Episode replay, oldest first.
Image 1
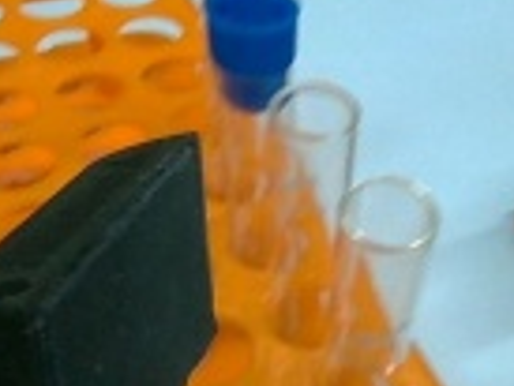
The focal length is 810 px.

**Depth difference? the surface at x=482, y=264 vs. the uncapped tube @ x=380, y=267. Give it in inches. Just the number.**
5

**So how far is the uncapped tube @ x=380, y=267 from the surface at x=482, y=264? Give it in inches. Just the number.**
6

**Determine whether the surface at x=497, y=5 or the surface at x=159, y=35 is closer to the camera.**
surface at x=159, y=35

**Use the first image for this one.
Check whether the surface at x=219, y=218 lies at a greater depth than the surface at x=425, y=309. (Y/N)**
N

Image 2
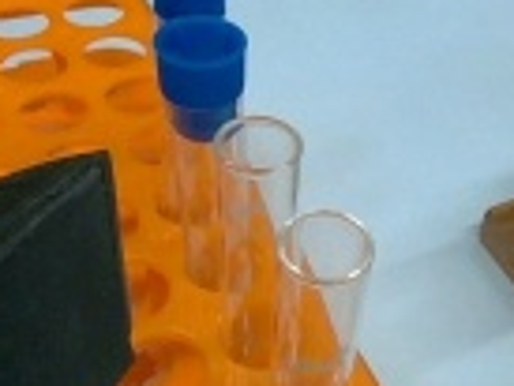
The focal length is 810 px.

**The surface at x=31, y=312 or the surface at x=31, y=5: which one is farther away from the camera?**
surface at x=31, y=5

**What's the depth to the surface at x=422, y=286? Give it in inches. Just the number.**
10

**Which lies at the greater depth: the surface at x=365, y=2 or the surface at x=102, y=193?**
surface at x=365, y=2

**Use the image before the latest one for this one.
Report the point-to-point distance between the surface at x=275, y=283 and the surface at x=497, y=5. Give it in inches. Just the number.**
9

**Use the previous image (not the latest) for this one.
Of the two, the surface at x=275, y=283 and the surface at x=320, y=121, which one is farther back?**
surface at x=275, y=283

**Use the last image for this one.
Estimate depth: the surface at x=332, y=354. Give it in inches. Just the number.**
6

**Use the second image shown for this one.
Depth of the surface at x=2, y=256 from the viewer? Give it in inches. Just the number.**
3

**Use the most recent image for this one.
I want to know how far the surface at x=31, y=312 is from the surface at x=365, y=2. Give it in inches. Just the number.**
13

